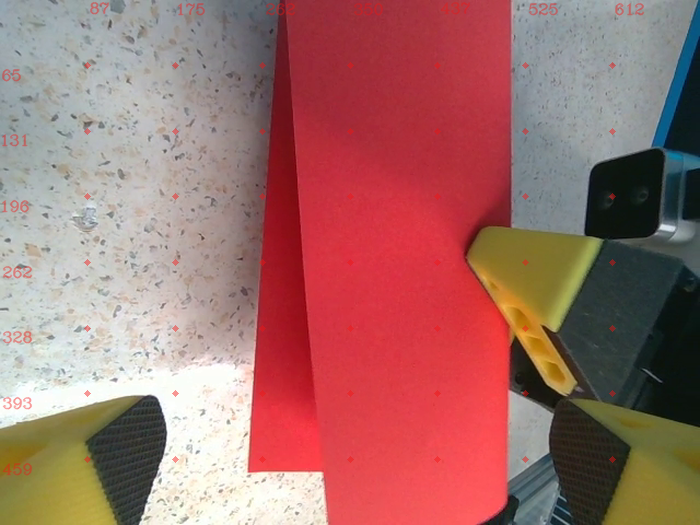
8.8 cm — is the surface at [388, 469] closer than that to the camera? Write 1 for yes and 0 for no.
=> 0
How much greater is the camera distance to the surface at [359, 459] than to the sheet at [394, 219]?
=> 2.1 cm
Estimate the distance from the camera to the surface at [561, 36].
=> 33.4 cm
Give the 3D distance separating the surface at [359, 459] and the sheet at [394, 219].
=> 8.7 cm
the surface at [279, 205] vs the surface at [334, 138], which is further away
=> The surface at [279, 205]
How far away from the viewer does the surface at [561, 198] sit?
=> 41.5 cm
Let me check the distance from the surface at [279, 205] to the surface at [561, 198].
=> 33.1 cm
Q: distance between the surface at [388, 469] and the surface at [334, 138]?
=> 11.9 cm
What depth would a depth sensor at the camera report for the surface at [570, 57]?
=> 35.3 cm
